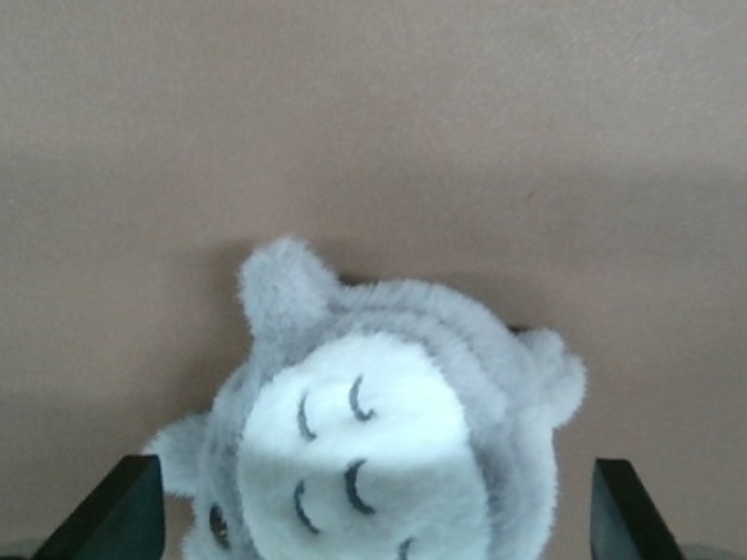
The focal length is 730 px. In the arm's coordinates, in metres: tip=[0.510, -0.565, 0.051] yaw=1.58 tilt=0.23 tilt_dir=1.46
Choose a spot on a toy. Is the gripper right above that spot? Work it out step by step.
Toy: pixel (365, 491)
Where the gripper would land: (376, 501)
Gap right in the image ≈ -0.004 m
Gap up in the image ≈ 0.010 m
Image right, in the arm's axes = (cos(yaw), sin(yaw)) = (cos(1.58), sin(1.58)) = (-0.009, 1.000)
Image up, in the arm's axes = (-sin(yaw), cos(yaw)) = (-1.000, -0.009)
Move = gap right × image right + gap up × image up = -0.004 × (-0.009, 1.000) + 0.010 × (-1.000, -0.009) = (-0.010, -0.004) m
Target = tip + move = (0.510, -0.565) + (-0.010, -0.004) = (0.500, -0.569) m
Length of the move = √((-0.010)² + (-0.004)²) = 0.011 m
Lined up (within 0.02 m)? 0.011 < 0.02, so yes
